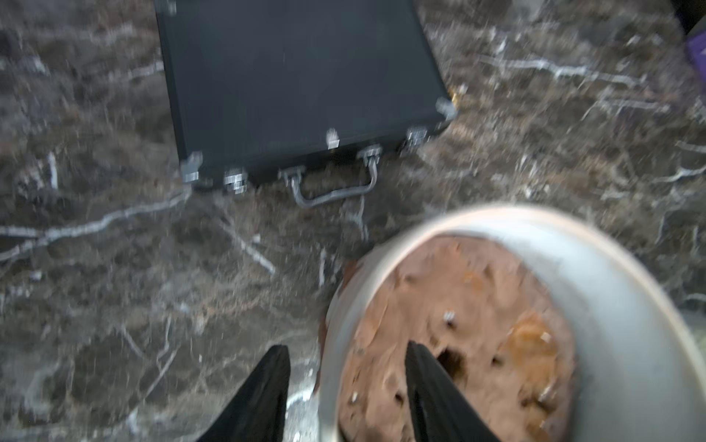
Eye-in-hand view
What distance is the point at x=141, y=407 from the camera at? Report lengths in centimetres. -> 23.9cm
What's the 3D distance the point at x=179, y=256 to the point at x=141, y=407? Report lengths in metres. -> 0.138m
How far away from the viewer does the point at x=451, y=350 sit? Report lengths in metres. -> 0.175m
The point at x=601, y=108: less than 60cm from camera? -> yes
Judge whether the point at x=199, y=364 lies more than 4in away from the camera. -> yes
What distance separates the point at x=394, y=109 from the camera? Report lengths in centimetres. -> 27.1cm
